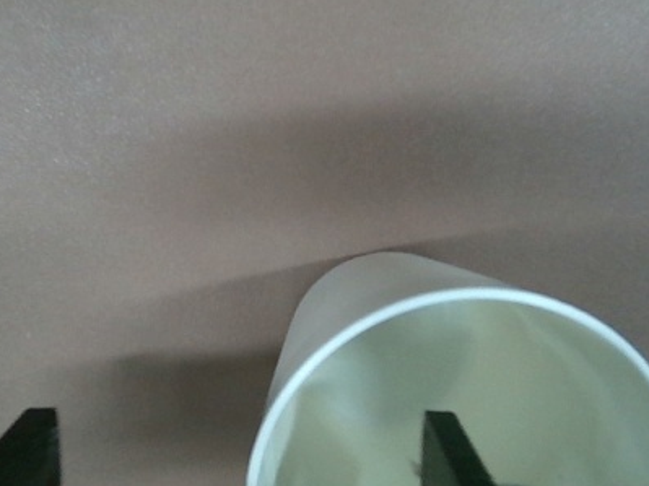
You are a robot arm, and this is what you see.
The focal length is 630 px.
The depth of the spot at pixel [524, 332] is 175mm.
By my estimate, the spot at pixel [431, 182] is 186mm from the camera.
The spot at pixel [641, 241] has a depth from the camera of 196mm.
Relative to the camera, the spot at pixel [82, 241] sits at a depth of 179mm.
The spot at pixel [5, 156] has a depth from the camera of 172mm.
The direct distance between the spot at pixel [169, 38] and the spot at pixel [641, 241] works out to 151mm.
